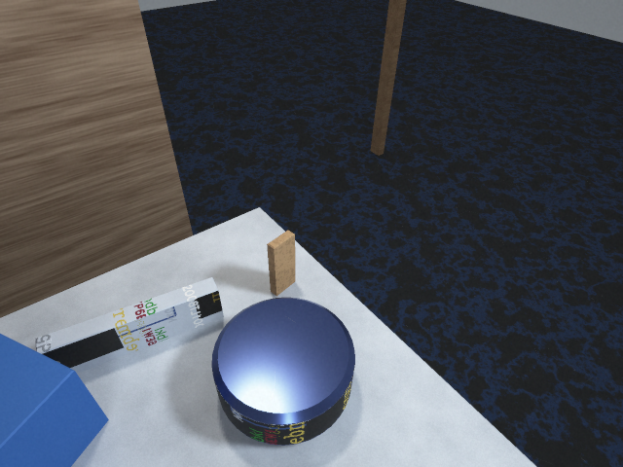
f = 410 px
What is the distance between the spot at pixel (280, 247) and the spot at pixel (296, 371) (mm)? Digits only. 89
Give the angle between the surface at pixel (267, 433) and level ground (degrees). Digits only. 90
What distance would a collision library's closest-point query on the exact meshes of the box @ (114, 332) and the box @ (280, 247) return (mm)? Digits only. 40
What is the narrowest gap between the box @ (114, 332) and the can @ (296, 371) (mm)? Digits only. 25
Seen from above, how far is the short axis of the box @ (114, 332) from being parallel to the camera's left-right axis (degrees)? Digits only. 61
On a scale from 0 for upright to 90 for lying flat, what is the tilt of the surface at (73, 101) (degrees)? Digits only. 0
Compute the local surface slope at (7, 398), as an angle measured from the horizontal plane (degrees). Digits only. 0
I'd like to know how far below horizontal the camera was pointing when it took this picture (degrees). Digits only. 42
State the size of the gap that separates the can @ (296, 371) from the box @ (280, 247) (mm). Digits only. 26
